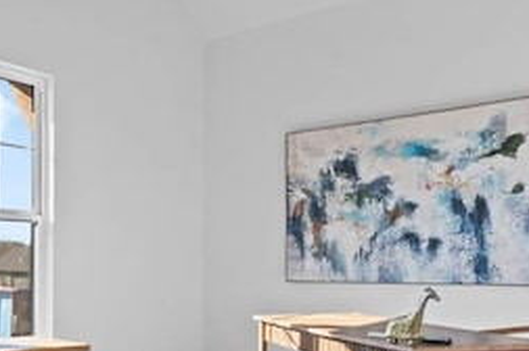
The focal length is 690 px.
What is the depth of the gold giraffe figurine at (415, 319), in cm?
245.5
